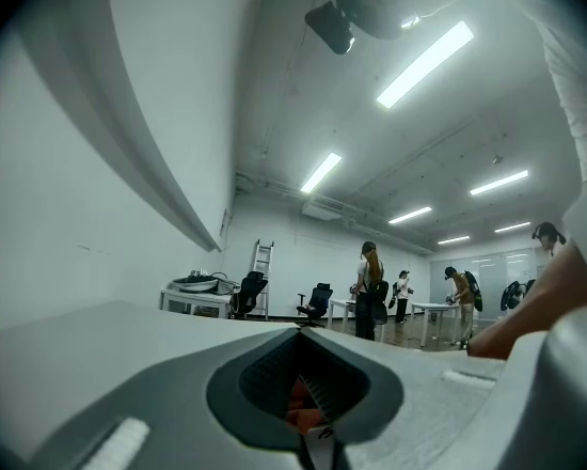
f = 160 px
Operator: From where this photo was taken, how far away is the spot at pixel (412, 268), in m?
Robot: Approx. 5.445 m.
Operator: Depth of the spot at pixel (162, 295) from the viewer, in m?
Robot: Approx. 1.070 m.
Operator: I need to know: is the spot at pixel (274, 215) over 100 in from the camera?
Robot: Yes.
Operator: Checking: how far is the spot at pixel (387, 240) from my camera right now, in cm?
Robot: Approx. 524.4 cm.
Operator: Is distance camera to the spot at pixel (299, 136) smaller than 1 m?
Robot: No.
